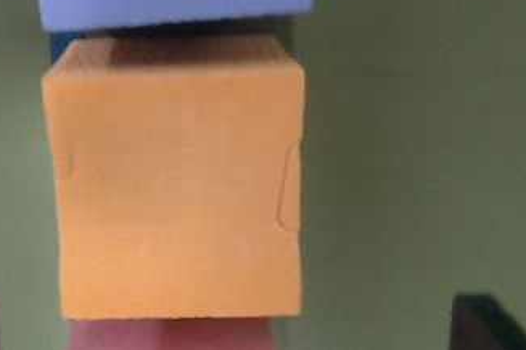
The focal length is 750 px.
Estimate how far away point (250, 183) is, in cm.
17.1
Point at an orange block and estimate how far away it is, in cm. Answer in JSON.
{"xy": [176, 132], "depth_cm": 16.8}
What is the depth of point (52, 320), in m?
0.25
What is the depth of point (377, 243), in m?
0.24
